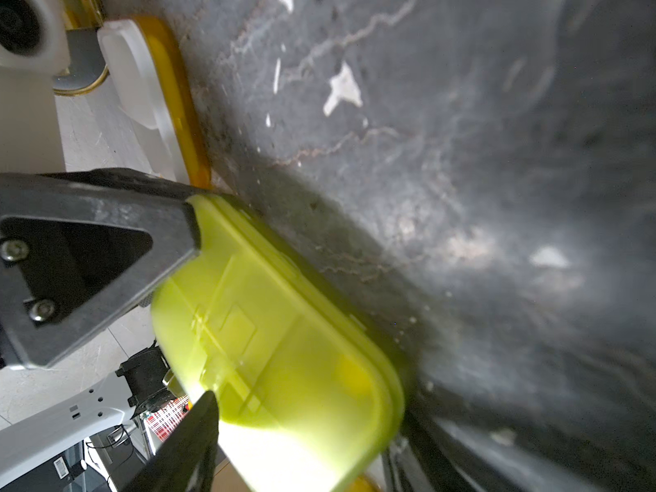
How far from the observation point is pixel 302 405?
0.081 meters

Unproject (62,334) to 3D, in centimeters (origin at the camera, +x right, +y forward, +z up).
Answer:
(-9.8, 9.3, -3.0)

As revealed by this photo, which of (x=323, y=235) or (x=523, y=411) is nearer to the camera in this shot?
(x=523, y=411)

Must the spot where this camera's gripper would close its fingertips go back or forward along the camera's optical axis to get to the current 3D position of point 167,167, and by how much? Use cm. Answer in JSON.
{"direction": "forward", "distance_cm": 3.6}

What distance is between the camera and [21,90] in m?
0.100

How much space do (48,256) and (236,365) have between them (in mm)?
80

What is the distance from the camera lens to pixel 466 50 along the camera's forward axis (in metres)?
0.044

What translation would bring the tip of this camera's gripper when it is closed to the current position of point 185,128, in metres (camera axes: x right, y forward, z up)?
(-0.054, 0.021, 0.099)

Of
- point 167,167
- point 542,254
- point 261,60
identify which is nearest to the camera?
point 542,254

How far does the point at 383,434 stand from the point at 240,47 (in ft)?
0.348

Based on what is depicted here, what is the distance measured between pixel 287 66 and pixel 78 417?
1.687 feet

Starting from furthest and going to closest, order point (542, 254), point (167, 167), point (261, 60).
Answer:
point (167, 167) > point (261, 60) > point (542, 254)

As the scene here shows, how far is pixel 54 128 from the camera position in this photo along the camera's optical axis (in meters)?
0.117

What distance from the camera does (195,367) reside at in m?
0.105

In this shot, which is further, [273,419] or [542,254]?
[273,419]

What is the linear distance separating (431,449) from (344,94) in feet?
0.284

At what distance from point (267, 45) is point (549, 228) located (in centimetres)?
7.2

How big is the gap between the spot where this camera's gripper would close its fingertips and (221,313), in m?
0.042

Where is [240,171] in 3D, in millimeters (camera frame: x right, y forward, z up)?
(-36, 110, 28)

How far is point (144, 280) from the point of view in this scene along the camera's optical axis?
9.2 centimetres

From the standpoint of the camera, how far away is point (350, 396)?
73 mm

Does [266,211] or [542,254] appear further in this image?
[266,211]

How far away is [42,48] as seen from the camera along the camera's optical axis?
0.101 metres

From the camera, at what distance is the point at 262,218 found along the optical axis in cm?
11.0

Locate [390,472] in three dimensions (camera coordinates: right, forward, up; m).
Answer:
(0.019, 0.090, -0.067)

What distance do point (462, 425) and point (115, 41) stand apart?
179 mm

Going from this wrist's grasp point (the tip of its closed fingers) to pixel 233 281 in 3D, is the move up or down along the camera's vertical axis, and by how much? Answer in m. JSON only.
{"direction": "up", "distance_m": 0.039}
